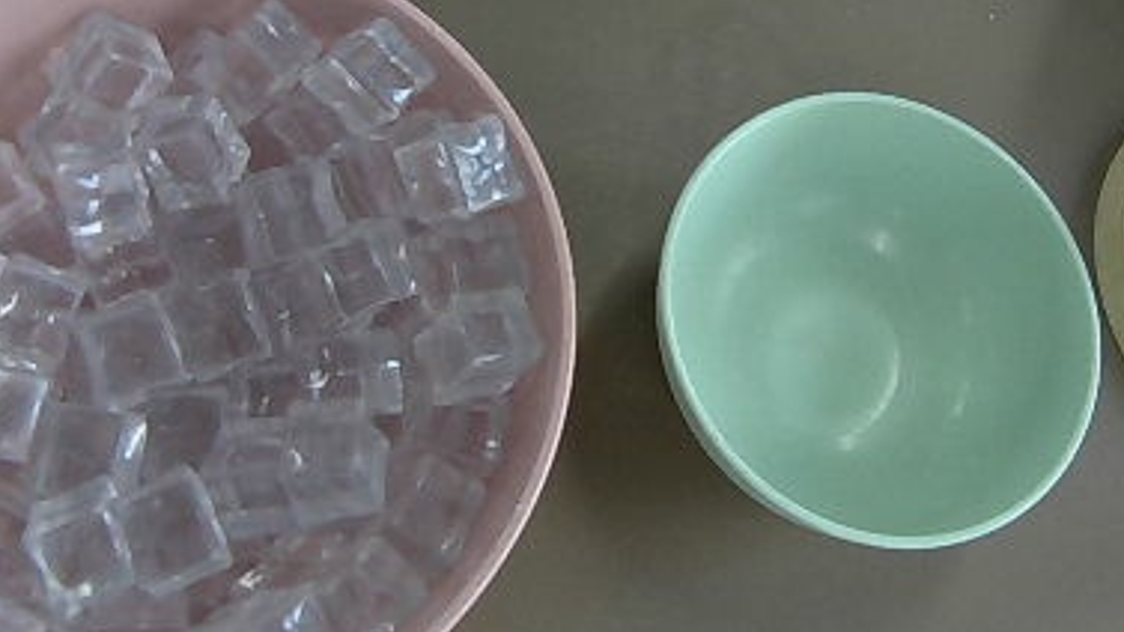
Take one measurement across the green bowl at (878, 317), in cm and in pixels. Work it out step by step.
Actual size ≈ 13.1 cm
Edge pixels: (879, 96), (879, 544)
Size in the image = 544 - 96 = 448 px
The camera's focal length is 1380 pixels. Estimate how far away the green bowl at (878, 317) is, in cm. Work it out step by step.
Distance = focal length · actual size / size in the image = 1380 · 13.1 / 448 = 40.4 cm
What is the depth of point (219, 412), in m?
0.348
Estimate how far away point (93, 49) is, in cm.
35.5
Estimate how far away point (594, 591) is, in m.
0.402
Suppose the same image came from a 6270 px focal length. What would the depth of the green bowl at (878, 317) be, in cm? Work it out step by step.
Distance = focal length · actual size / size in the image = 6270 · 13.1 / 448 = 183.3 cm
